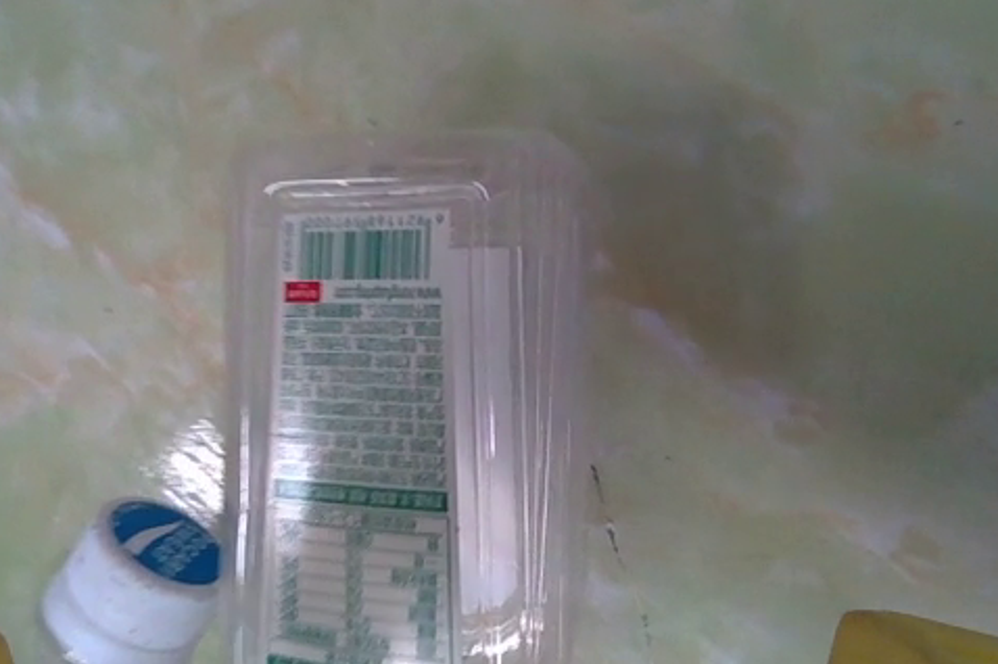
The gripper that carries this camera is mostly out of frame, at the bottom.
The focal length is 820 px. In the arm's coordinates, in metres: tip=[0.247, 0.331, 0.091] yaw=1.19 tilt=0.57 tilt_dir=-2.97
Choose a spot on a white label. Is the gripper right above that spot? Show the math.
White label: pixel (399, 489)
Where the gripper would land: (465, 614)
Gap right in the picture ≈ -0.009 m
Gap up in the picture ≈ 0.017 m
Picture right, in the arm's axes = (cos(yaw), sin(yaw)) = (cos(1.19), sin(1.19)) = (0.372, 0.928)
Picture up, in the arm's axes = (-sin(yaw), cos(yaw)) = (-0.928, 0.372)
Move = gap right × picture right + gap up × picture up = -0.009 × (0.372, 0.928) + 0.017 × (-0.928, 0.372) = (-0.019, -0.002) m
New position = tip + move = (0.247, 0.331) + (-0.019, -0.002) = (0.228, 0.329) m
Length of the move = √((-0.019)² + (-0.002)²) = 0.019 m
Lined up (within 0.02 m)? 0.019 < 0.02, so yes
